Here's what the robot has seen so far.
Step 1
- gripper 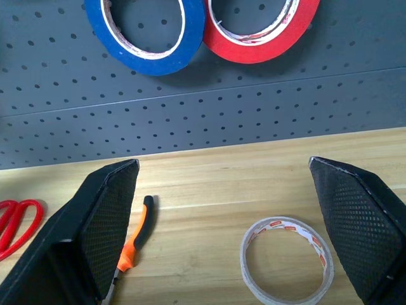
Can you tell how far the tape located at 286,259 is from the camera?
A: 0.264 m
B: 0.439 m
A
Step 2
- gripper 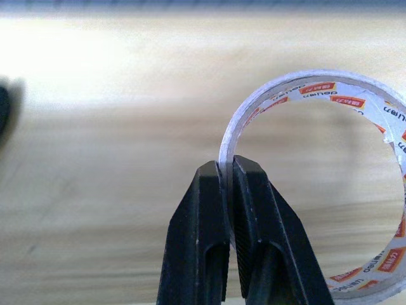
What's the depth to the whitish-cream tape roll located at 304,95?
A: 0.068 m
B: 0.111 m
B
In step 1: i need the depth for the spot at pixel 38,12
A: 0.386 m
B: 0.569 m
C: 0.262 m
C
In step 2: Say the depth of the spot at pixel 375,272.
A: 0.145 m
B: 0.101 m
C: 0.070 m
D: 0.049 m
B
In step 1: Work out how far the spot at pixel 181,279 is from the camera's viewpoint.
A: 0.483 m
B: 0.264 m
B
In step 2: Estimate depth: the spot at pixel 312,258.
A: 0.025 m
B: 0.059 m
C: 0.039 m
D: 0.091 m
B
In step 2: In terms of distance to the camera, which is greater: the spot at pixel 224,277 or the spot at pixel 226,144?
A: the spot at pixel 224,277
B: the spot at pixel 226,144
B
